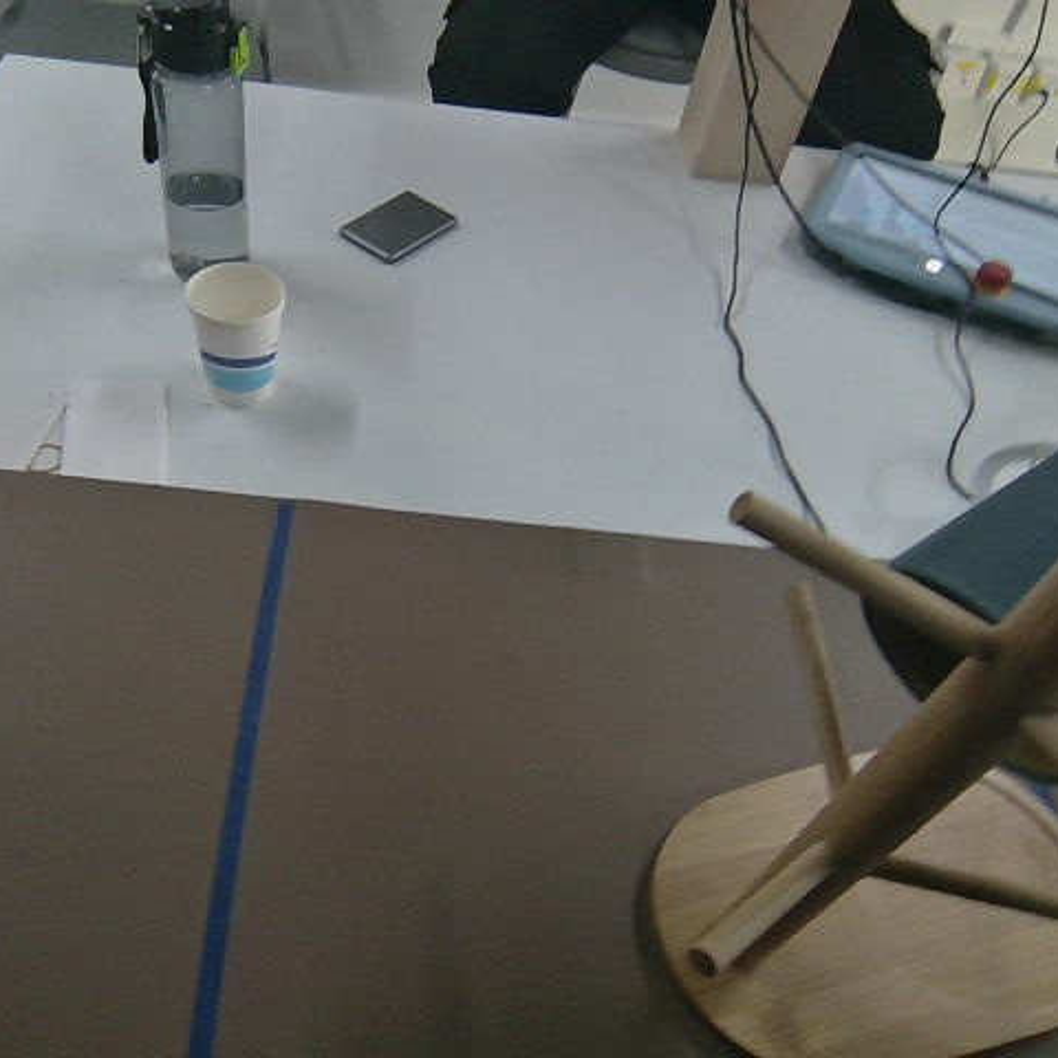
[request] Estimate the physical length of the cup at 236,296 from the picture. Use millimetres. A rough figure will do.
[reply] Roughly 98 millimetres.
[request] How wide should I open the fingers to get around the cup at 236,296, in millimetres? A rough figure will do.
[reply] That'd be about 53 millimetres.
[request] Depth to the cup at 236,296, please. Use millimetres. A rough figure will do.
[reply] I'd estimate 696 millimetres.
